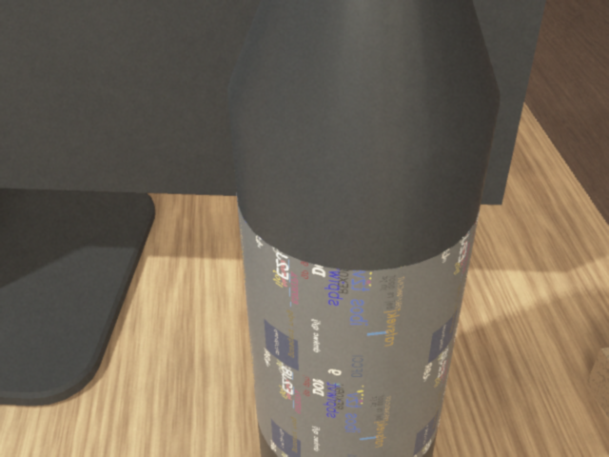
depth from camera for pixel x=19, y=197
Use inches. about 17.7 inches
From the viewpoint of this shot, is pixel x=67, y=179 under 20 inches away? yes
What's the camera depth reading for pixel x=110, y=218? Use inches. about 17.1 inches
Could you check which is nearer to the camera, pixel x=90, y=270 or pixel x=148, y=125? pixel x=148, y=125
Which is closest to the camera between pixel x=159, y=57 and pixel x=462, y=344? pixel x=159, y=57
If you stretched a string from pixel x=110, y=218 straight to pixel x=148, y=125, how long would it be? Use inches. about 4.9 inches
